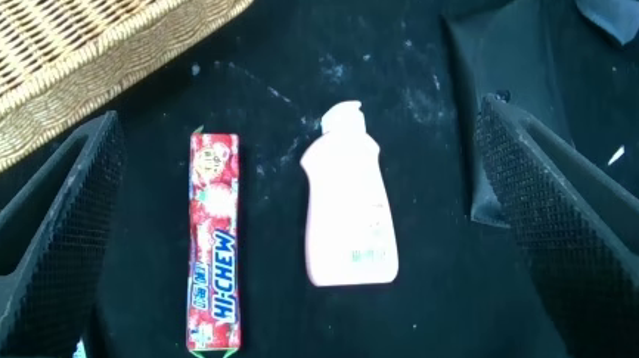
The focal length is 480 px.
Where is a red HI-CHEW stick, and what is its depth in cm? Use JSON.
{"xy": [214, 240], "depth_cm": 27.7}
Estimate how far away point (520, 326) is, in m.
0.30
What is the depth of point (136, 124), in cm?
31.1
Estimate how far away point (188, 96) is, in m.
0.32
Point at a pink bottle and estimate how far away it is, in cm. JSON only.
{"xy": [349, 220], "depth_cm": 28.2}
